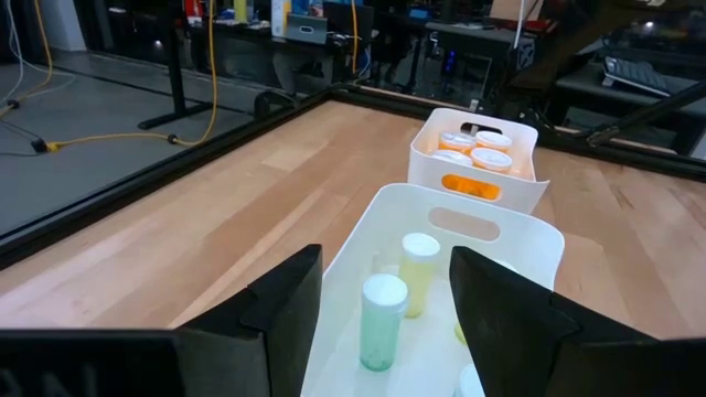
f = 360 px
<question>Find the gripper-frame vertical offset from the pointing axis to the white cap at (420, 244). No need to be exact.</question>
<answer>down by 6 centimetres</answer>
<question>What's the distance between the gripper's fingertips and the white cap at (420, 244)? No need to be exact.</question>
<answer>15 centimetres</answer>
